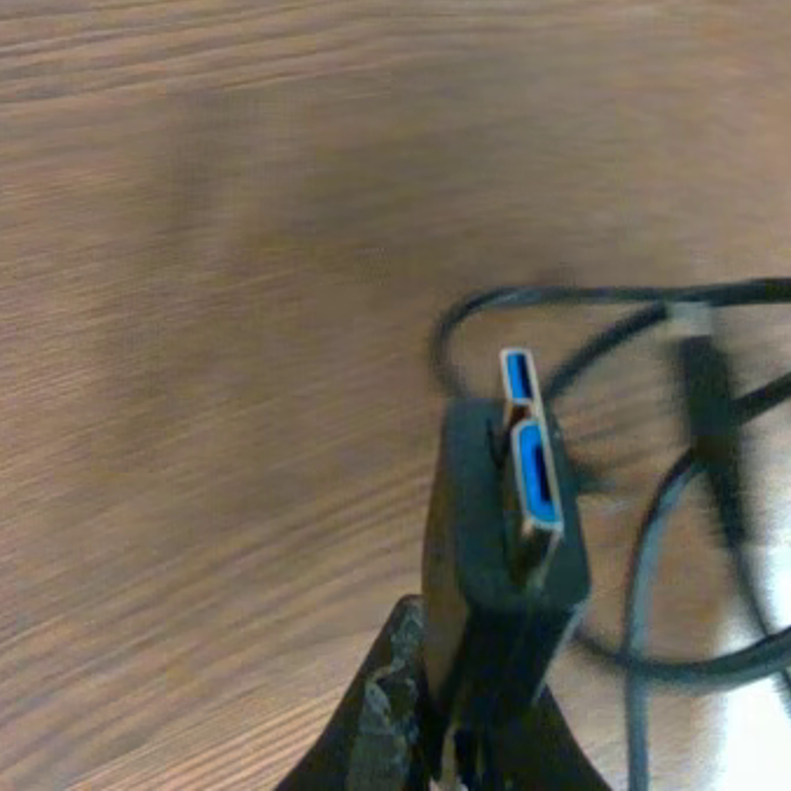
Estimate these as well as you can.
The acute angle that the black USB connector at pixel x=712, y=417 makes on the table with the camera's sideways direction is 82 deg.
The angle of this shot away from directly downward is 18 deg.
